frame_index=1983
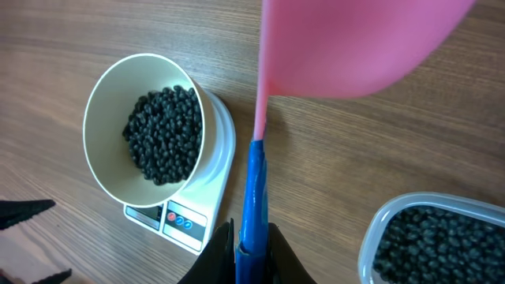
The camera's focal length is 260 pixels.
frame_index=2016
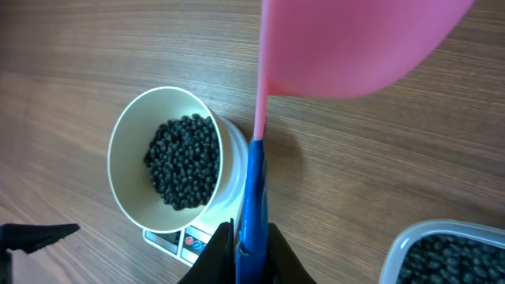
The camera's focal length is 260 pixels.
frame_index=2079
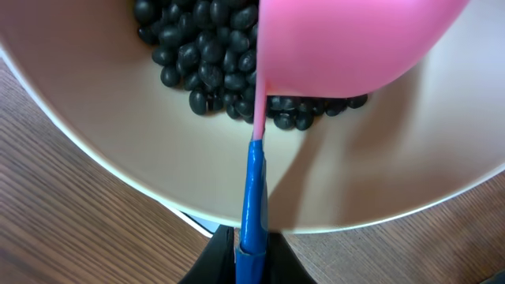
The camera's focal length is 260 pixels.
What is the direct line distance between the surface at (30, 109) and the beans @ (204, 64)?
16.3 centimeters
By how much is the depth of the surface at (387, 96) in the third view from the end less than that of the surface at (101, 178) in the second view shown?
19.3 centimeters
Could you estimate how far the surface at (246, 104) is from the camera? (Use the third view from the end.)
34.5 centimeters
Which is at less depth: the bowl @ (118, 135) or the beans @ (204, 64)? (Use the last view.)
the bowl
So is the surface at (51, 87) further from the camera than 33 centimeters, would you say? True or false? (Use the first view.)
true
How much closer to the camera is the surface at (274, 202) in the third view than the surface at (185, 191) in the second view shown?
23.5 centimeters
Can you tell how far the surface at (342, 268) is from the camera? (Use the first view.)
30.1 centimeters
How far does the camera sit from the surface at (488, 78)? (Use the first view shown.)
25.5 centimeters
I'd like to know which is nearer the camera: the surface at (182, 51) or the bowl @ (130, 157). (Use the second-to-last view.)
the bowl @ (130, 157)
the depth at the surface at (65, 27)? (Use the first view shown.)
47.6 centimeters
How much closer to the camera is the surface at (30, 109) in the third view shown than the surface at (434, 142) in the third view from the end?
8.3 centimeters
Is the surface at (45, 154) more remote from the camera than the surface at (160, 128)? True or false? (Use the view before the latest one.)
true
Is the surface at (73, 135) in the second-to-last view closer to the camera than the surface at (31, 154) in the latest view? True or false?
false
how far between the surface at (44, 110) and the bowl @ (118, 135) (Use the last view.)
2.2 centimeters
